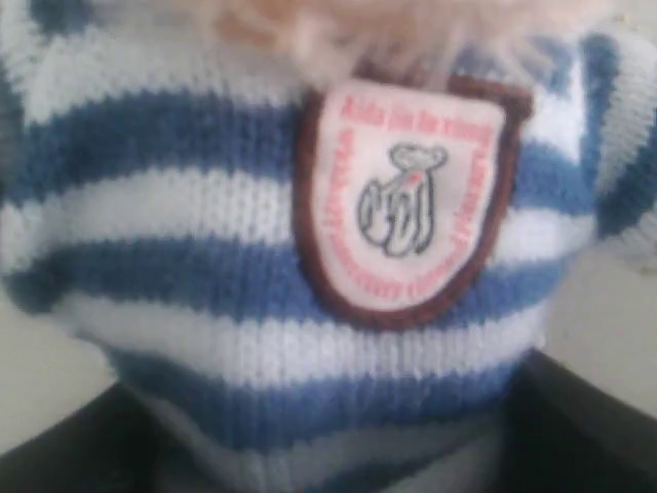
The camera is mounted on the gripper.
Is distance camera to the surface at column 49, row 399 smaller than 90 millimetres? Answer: no
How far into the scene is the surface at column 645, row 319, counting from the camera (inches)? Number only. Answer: 7
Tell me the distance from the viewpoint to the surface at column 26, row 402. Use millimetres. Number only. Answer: 162
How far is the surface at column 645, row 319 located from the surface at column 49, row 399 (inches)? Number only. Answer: 8
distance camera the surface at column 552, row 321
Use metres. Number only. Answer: 0.16
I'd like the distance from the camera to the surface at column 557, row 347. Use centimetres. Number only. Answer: 17
